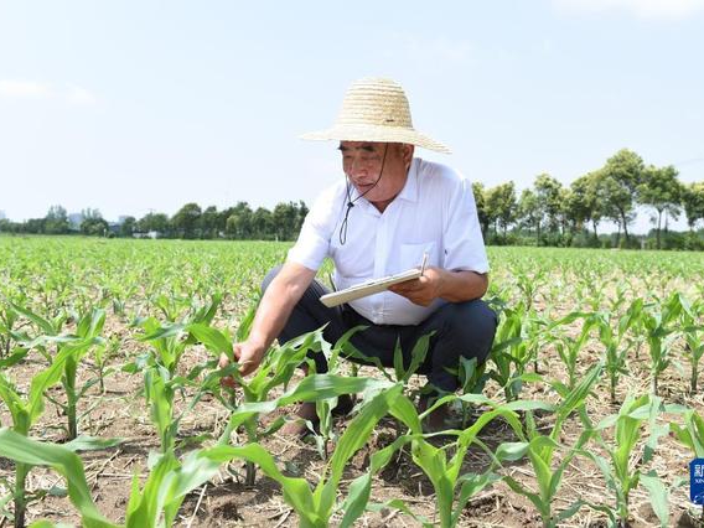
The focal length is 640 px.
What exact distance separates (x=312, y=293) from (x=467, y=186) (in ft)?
2.76

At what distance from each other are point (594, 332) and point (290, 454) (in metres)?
3.24

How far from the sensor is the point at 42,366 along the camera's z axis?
3885mm

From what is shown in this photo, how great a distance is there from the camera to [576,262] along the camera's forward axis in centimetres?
1425

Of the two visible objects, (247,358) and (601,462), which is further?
(247,358)

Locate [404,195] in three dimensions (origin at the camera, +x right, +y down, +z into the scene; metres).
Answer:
(0.23, -0.29, 2.72)

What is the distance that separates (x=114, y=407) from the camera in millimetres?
3020

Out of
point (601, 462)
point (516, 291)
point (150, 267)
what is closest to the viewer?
point (601, 462)

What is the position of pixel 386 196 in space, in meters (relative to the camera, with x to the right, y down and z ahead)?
(0.15, -0.29, 2.72)

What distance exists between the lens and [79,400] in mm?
3104

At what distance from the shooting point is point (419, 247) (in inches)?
107

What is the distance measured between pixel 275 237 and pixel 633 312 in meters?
67.4

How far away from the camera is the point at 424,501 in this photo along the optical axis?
208 cm

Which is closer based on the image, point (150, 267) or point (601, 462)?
point (601, 462)

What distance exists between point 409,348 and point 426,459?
1252mm

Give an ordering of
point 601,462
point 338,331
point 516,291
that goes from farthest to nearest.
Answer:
point 516,291 → point 338,331 → point 601,462

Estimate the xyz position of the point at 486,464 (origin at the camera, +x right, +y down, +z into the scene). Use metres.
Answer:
(0.51, 0.76, 2.41)

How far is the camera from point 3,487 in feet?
7.04

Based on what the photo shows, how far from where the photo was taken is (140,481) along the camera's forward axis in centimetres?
217

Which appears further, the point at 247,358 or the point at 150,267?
the point at 150,267

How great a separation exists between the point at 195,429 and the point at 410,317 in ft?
3.44

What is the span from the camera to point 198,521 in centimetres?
194

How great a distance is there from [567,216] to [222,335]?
187ft
